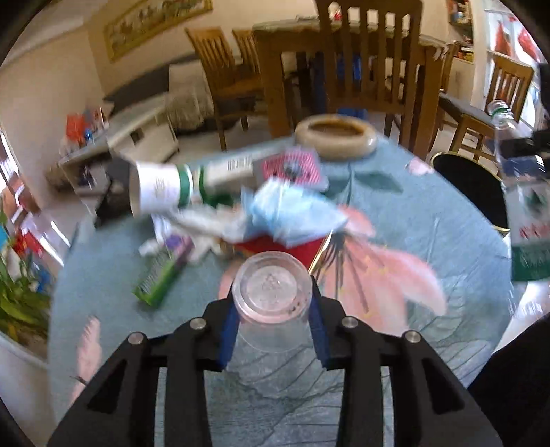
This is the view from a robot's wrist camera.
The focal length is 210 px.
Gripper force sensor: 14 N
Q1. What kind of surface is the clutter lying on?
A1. A table with a floral covering

Q2. distance from camera to the teal tablecloth @ (396, 219)? Round it.
A2. about 21 cm

Q3. In this picture, how far from the camera is the green wrapper @ (159, 280)? Round it.
A3. about 17 cm

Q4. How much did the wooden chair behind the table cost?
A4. I can't tell its price from the photo.

Q5. Ranking the point @ (292, 212) and point (190, 58) by distance from the camera, which comes out farther?
A5. point (190, 58)

Q6. When you look at this photo, can you tell me which of the two, the point @ (290, 168) or the tan round ashtray @ (335, 138), is positioned farther away from the camera that took it?
A6. the tan round ashtray

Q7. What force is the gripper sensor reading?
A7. 14 N

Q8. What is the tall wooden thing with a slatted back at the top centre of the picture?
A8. A wooden chair

